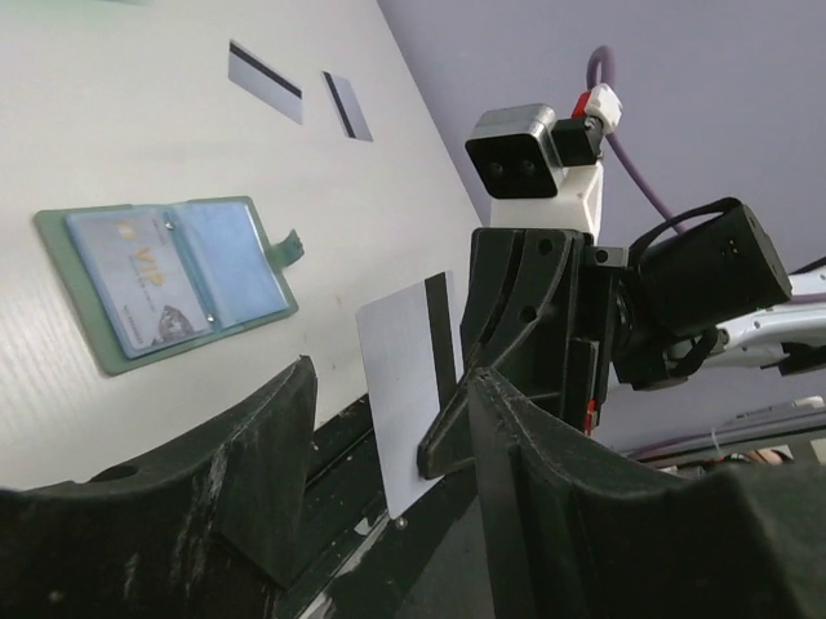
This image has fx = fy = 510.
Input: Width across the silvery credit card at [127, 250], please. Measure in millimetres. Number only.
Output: 57
